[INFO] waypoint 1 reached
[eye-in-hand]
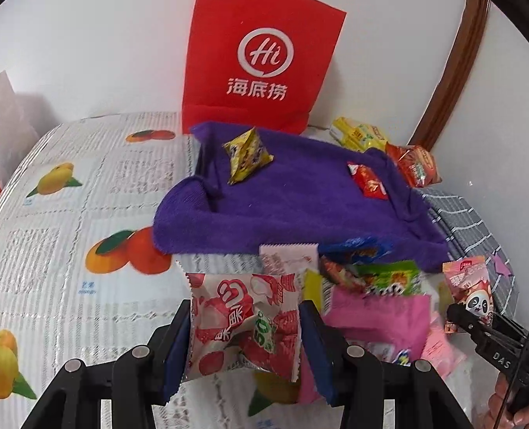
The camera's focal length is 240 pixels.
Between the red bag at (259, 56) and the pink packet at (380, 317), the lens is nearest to the pink packet.
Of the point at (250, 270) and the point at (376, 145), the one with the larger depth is the point at (376, 145).
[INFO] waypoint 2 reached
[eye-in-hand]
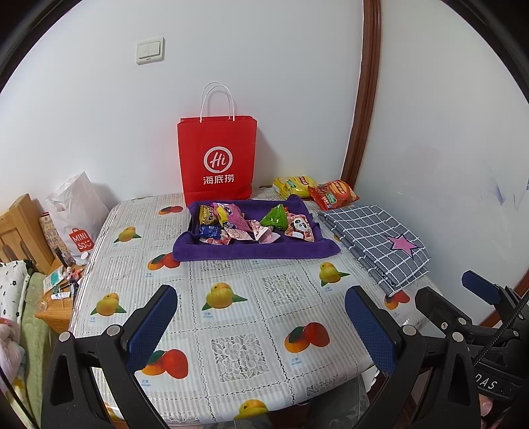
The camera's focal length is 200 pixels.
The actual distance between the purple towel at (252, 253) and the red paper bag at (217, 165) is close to 29 centimetres.
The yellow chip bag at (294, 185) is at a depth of 70 centimetres.
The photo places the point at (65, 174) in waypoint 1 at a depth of 23 centimetres.
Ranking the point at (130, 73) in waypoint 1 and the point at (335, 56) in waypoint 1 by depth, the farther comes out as the point at (335, 56) in waypoint 1.
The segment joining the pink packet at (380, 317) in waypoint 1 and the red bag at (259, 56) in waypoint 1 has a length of 35 centimetres.
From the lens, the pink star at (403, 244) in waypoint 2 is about 49 centimetres away.
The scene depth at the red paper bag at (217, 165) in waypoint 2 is 57 centimetres.
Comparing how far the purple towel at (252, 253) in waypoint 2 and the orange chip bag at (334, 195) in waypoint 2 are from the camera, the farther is the orange chip bag.
